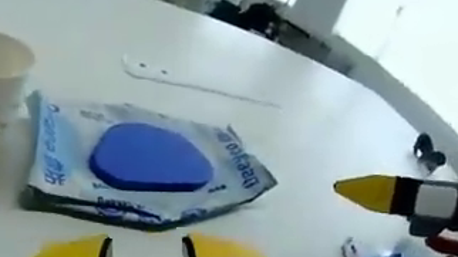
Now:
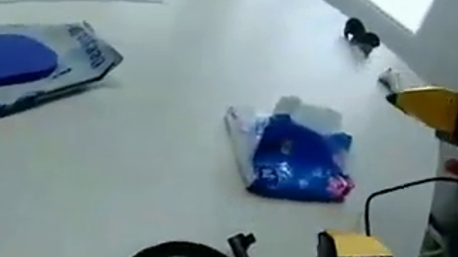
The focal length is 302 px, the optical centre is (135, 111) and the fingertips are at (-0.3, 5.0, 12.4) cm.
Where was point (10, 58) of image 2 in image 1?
[165, 160]
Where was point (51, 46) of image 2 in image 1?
[205, 152]
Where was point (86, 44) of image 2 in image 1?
[237, 158]
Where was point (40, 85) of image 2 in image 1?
[200, 201]
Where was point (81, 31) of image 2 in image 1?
[230, 140]
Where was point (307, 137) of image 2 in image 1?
out of view
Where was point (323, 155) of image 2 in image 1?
out of view
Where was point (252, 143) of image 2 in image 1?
out of view
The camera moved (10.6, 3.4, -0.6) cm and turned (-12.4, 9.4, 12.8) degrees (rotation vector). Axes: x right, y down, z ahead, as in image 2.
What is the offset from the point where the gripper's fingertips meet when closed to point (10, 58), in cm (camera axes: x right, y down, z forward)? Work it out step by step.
In image 1: (165, 160)
Lens distortion: too large to triangulate
Depth by eye ≈ 26.6 cm
Right of the camera ≈ -11.8 cm
Down from the camera ≈ -5.0 cm
From the fingertips = (right, down, depth) − fingertips = (-11.8, -5.0, 26.6) − (-0.3, 5.0, 12.4) = (-11.5, -10.0, 14.2) cm
Between the fingers? no
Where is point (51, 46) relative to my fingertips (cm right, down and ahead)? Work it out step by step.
In image 1: (205, 152)
Lens distortion: small
With the camera's turn undone = (205, 152) rotated by (12.4, -9.4, -12.8) degrees = (154, 76)
Shift in x = 154 − 51 = 103 px
Pixels from centre = 154 − 135 = 19 px
Depth = (focal length × move right − pixels from centre × move ahead) ÷ shift = (302 × 10.6 − 19 × (-0.6)) ÷ 103 = (3201.2 − (-11.4)) ÷ 103 = 3212.6 ÷ 103 = 31.2 cm
Right of the camera ≈ -9.0 cm
Down from the camera ≈ -7.0 cm
From the fingertips = (right, down, depth) − fingertips = (-9.0, -7.0, 31.2) − (-0.3, 5.0, 12.4) = (-8.7, -12.0, 18.8) cm
Between the fingers? no
